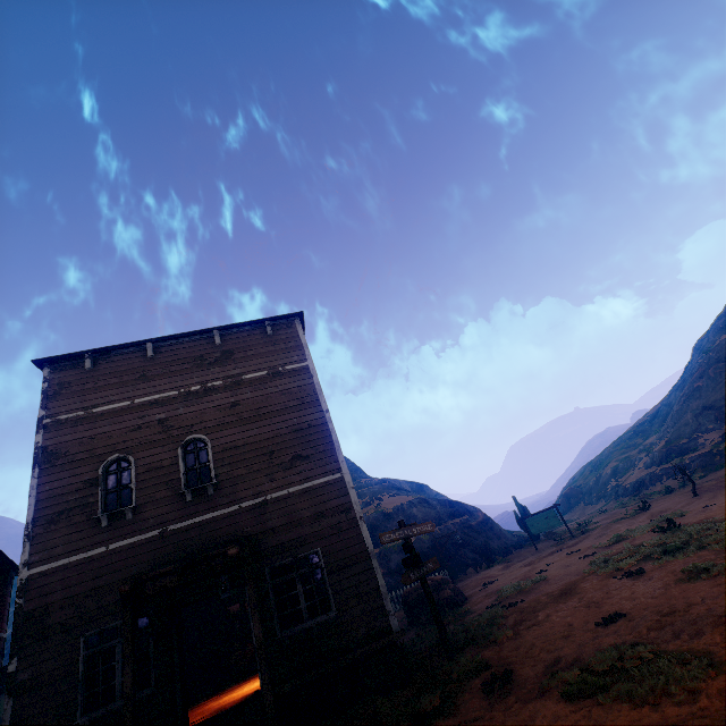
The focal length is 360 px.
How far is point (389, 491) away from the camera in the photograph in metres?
41.8

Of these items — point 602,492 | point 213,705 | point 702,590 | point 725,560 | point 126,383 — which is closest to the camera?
point 702,590

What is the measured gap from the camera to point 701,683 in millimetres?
4270

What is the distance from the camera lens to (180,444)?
10.5 meters

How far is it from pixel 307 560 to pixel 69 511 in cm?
624

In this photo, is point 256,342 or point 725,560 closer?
point 725,560

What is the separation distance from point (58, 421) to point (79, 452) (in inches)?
50.4

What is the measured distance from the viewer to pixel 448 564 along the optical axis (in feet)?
82.2

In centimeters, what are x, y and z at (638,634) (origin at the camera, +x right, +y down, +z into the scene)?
(479, 473, 632)

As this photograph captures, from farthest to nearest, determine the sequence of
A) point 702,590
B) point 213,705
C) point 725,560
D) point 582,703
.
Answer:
point 213,705, point 725,560, point 702,590, point 582,703

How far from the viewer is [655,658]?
17.5 ft

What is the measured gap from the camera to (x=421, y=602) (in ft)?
50.8

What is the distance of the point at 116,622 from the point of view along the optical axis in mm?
8180

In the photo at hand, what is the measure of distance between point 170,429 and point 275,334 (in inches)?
180

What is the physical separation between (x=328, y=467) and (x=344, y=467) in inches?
18.4

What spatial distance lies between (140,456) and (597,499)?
52.2 meters

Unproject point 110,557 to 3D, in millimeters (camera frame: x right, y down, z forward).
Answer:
(-6160, 4748, 8859)

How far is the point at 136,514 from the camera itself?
9.45 meters

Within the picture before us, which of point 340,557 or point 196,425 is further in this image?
point 196,425

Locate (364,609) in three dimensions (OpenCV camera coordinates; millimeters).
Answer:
(42, 6032, 8875)

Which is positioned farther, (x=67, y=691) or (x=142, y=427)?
(x=142, y=427)

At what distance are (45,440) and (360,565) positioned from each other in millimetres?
9367

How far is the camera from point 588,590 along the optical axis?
10219 mm
